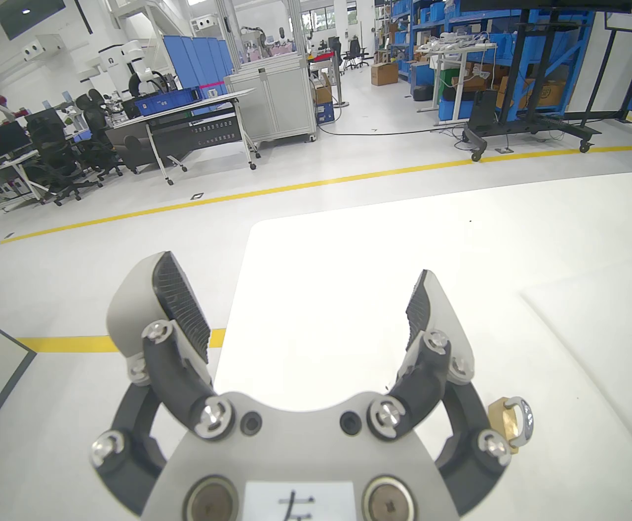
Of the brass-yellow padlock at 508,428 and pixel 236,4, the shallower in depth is the brass-yellow padlock at 508,428.
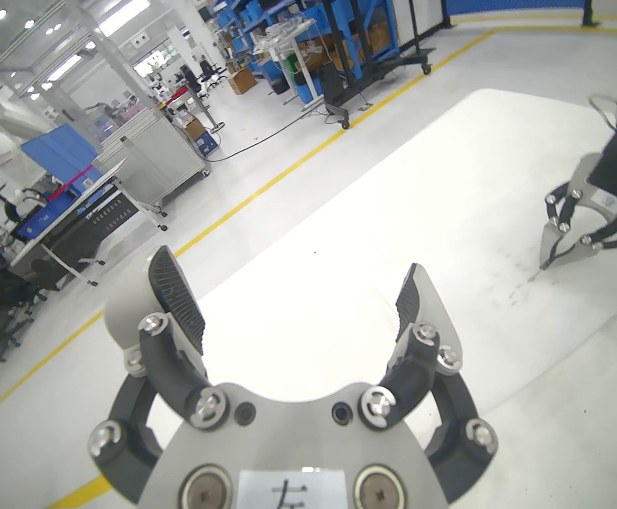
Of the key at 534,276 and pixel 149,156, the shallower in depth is the key at 534,276.
